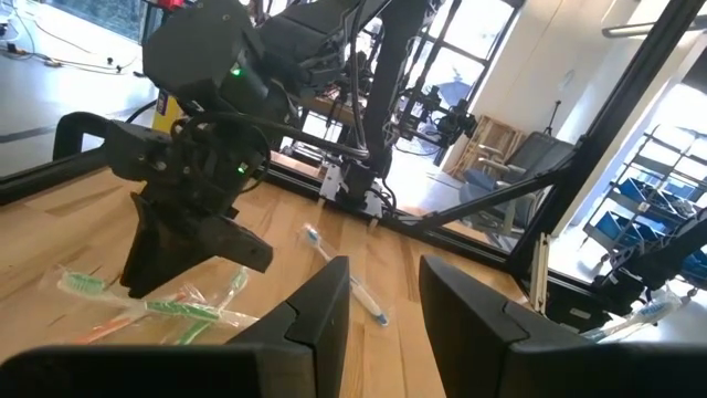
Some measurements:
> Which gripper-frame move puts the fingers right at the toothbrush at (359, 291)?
6 millimetres to the left, 210 millimetres down and 298 millimetres forward.
